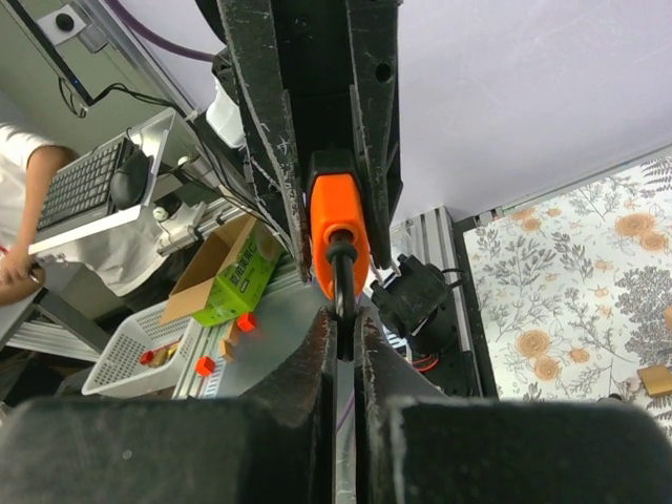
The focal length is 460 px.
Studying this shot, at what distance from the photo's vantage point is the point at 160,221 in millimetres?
1432

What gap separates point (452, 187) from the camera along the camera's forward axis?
2.716ft

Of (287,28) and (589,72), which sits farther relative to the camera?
(589,72)

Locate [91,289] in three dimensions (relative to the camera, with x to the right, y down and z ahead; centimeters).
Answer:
(-149.8, 23.0, 281.7)

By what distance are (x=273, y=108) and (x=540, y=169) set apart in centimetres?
71.9

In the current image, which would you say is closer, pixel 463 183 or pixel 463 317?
pixel 463 317

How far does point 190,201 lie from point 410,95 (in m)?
0.972

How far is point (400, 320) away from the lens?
53.5 centimetres

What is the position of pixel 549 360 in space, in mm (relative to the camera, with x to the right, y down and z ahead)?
(252, 128, 523)

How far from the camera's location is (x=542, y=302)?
0.584 m

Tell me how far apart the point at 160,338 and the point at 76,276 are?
1.314m

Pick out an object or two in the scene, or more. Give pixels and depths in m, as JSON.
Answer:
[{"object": "key", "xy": [342, 276], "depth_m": 0.142}]

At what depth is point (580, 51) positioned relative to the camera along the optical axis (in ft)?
2.169

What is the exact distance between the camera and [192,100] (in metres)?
0.757

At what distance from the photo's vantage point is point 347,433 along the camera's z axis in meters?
0.103

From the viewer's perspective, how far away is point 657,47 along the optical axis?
0.646m

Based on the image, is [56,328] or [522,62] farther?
[56,328]

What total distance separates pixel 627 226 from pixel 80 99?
74.1 cm
